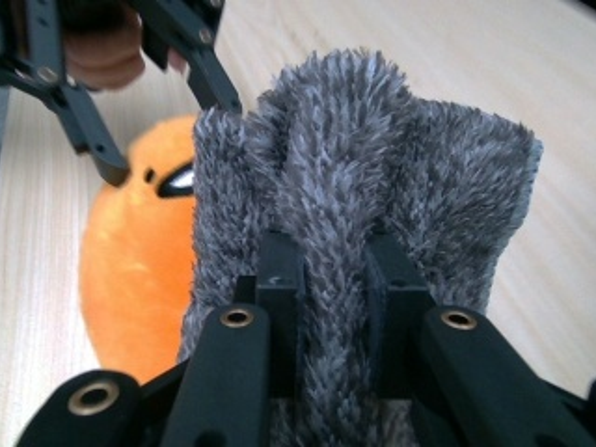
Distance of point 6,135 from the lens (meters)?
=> 0.298m or so.
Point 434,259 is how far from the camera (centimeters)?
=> Maybe 9.7cm.
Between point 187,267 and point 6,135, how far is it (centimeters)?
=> Around 25.4cm, point to point.
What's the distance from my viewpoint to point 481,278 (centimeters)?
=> 10.2cm from the camera.
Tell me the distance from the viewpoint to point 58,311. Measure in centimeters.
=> 21.5cm from the camera.
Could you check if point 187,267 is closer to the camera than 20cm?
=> Yes.
